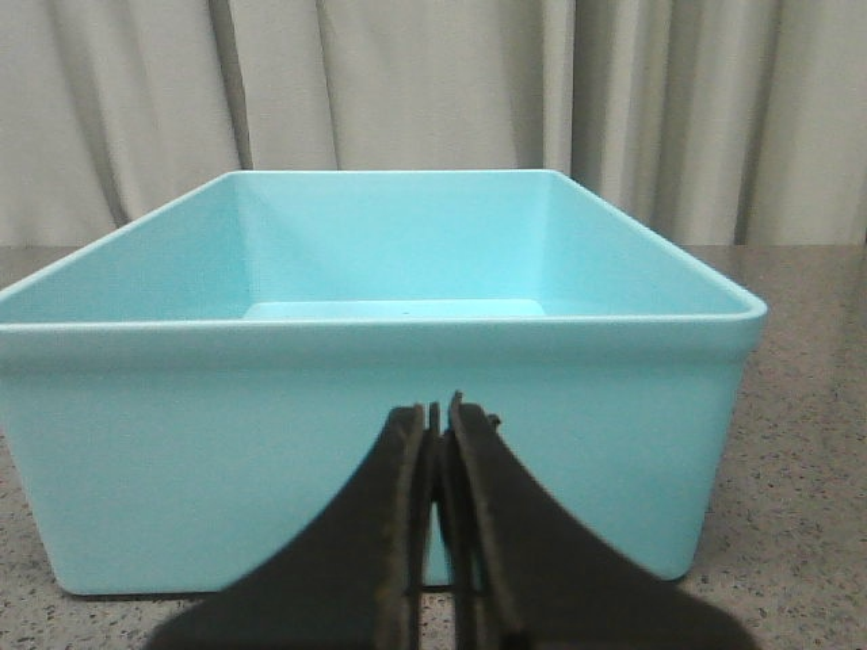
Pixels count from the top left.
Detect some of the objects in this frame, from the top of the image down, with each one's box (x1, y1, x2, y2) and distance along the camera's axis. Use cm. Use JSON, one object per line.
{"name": "beige curtain", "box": [0, 0, 867, 245], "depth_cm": 66.4}
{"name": "light blue plastic bin", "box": [0, 171, 765, 593], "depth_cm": 19.5}

